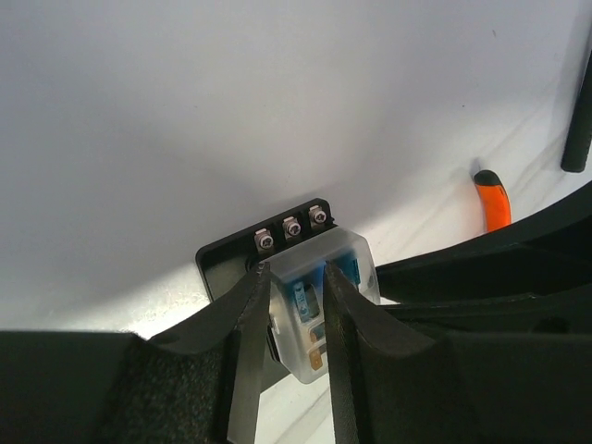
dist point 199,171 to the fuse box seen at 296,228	52 mm
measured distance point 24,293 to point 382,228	171 mm
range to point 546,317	103 mm
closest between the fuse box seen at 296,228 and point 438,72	the fuse box seen at 296,228
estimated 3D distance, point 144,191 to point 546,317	139 mm
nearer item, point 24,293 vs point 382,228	point 24,293
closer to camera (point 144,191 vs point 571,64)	point 144,191
